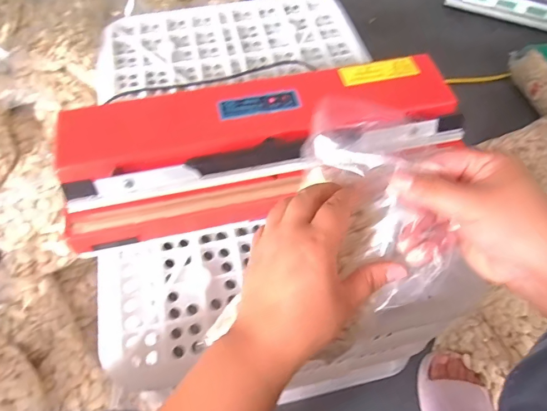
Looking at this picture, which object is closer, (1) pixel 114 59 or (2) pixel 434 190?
(2) pixel 434 190

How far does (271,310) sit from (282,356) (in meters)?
0.027

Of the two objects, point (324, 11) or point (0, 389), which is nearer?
point (0, 389)

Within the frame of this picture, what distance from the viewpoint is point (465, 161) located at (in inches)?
10.68

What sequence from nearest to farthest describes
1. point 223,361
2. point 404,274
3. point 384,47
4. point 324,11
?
point 223,361 → point 404,274 → point 324,11 → point 384,47

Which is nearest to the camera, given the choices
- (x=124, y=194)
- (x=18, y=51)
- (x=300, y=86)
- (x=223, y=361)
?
(x=223, y=361)

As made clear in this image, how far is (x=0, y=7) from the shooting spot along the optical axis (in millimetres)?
589

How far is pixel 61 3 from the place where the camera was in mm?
689

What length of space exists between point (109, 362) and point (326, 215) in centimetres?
27.1

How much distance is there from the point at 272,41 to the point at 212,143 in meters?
0.339

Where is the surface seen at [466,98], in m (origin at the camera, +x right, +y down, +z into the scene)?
(0.462, -0.255, 0.975)

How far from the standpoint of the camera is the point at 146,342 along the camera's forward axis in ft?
1.347

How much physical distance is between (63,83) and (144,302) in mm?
419

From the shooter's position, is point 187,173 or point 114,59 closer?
point 187,173

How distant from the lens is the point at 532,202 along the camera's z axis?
9.63 inches

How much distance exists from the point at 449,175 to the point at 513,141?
0.743 meters

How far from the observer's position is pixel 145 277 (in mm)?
451

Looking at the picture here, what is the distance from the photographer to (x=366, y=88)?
18.33 inches

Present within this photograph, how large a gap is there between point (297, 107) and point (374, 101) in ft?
0.287

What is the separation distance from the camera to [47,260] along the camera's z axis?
0.582 m

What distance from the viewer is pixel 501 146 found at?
0.899 m

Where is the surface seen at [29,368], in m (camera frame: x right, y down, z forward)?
(-0.324, 0.216, 0.540)

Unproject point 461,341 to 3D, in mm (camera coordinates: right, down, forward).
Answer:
(313, 226, 679)
